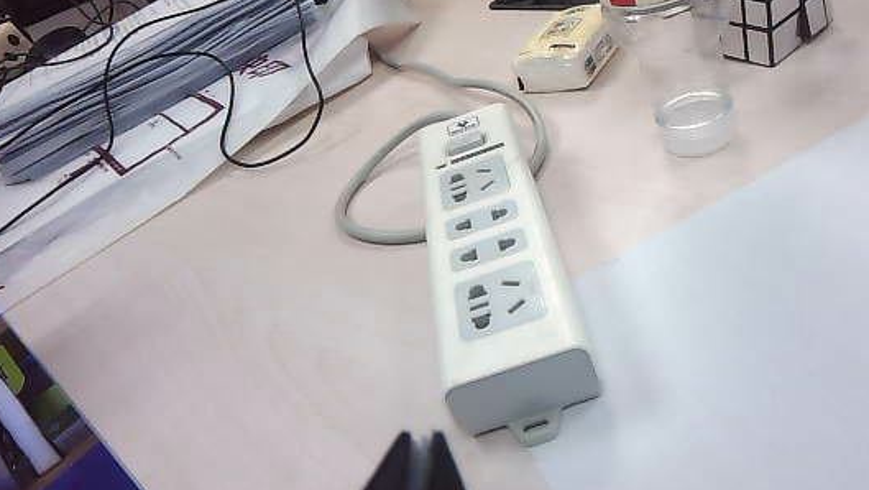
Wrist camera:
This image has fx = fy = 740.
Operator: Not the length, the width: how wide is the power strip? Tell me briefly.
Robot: I'd put it at 5.4 cm.
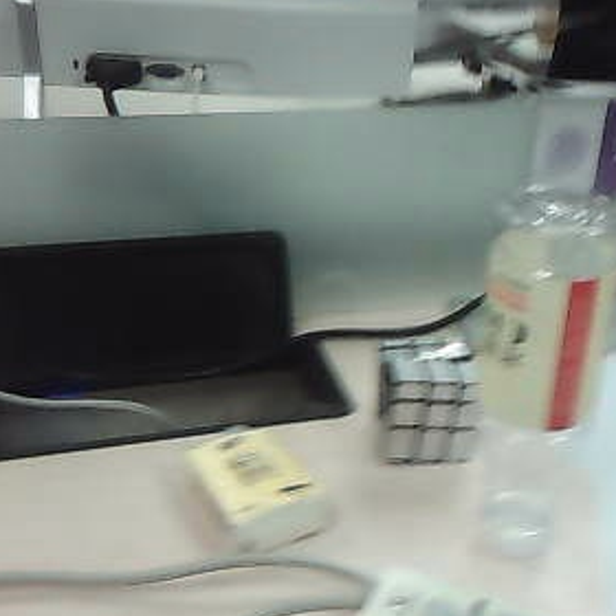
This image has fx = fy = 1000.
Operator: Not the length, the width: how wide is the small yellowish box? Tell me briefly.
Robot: I'd put it at 5.7 cm.
